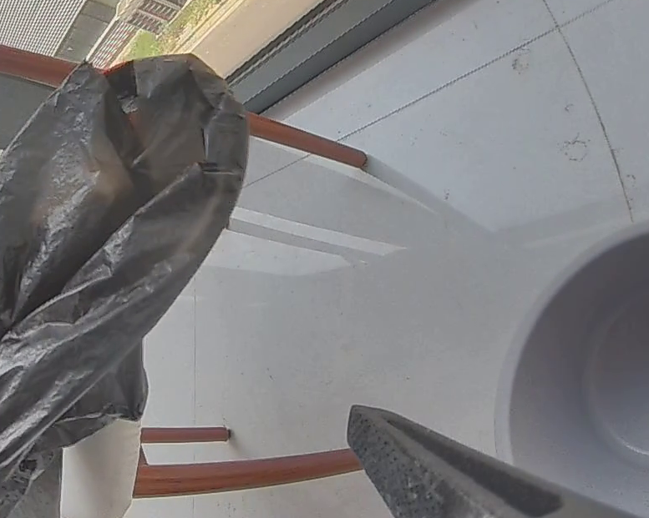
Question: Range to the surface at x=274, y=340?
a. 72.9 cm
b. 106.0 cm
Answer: a. 72.9 cm

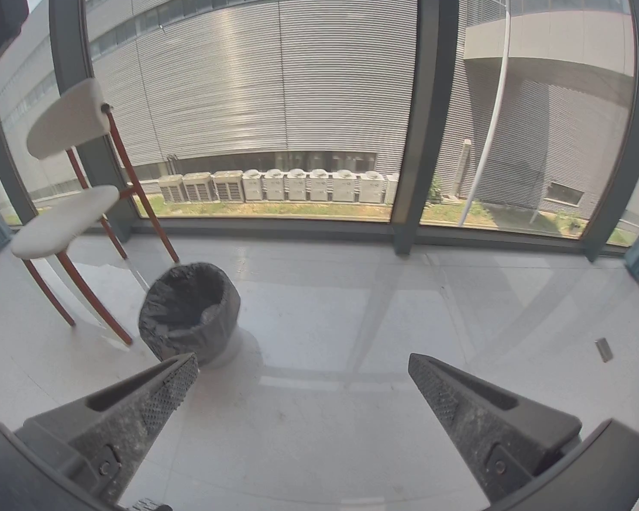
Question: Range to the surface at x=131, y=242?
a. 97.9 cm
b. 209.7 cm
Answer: a. 97.9 cm

